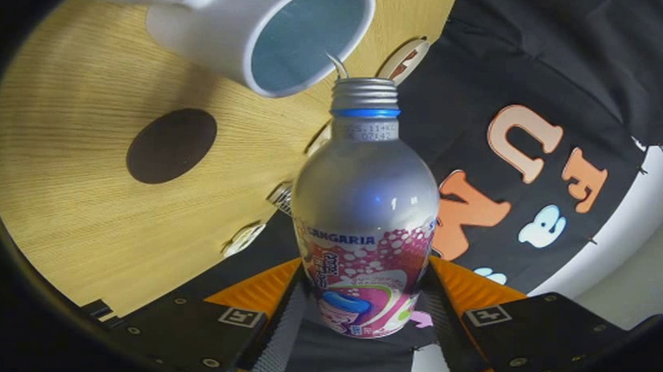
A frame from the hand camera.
What's the z-distance of the silver juice bottle from the camera? Answer in centimeters. Digits only.
Answer: 9.0
How much is the width of the silver juice bottle? Answer in centimeters. Digits only.
Answer: 5.9
Tell me the distance from the viewpoint to the dark round coaster. Answer in centimeters. Digits only.
Answer: 21.5
